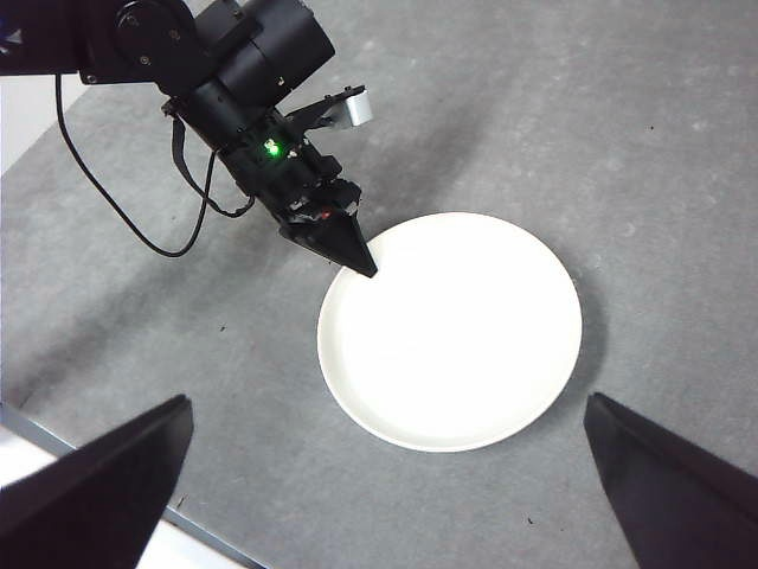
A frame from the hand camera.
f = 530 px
will need to grip the white plate at x=445, y=350, how wide is it
About 0.211 meters.
How far away from the viewer does the white plate at x=445, y=350 sit?
About 0.440 meters from the camera.
